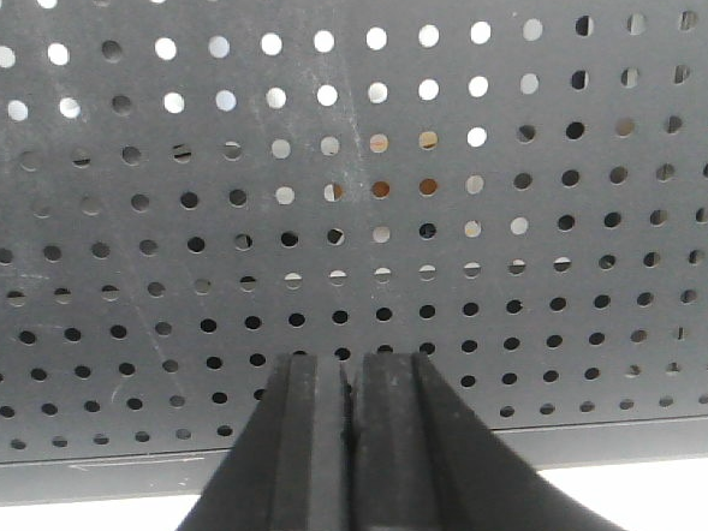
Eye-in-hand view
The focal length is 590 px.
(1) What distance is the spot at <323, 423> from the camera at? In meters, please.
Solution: The camera is 0.089 meters from the spot at <323, 423>.
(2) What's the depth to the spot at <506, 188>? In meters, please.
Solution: 0.195 meters or so.
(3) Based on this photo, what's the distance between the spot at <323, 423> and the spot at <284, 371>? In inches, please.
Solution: That's roughly 0.7 inches.
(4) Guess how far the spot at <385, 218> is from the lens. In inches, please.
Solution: Close to 7.8 inches.
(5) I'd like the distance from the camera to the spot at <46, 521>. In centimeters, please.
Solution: It's roughly 23.9 centimeters from the lens.
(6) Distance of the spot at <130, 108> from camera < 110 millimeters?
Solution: No
